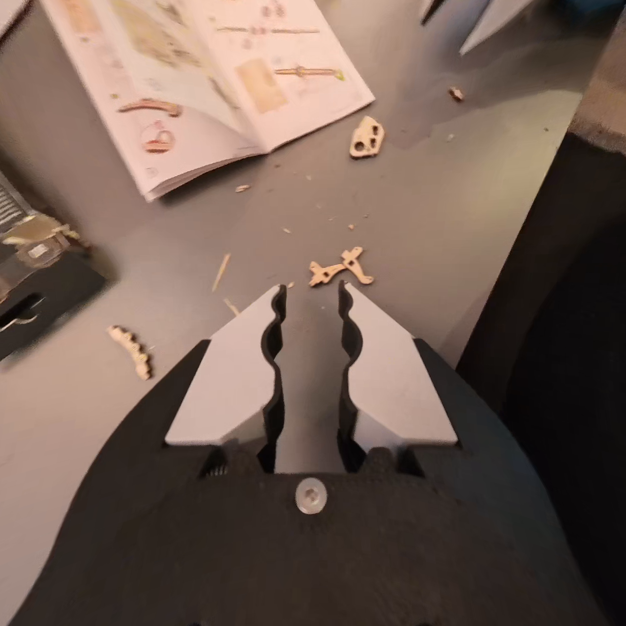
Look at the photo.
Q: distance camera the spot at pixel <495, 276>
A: 0.183 m
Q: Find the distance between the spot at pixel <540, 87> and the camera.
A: 0.199 m
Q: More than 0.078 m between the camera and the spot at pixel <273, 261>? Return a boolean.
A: true
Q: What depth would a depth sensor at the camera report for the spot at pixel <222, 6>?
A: 0.194 m
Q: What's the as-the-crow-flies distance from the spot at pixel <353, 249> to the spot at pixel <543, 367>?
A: 0.141 m
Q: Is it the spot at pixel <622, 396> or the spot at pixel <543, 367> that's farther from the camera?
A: the spot at pixel <543, 367>
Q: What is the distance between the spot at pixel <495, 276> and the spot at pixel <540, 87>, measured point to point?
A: 0.154 m
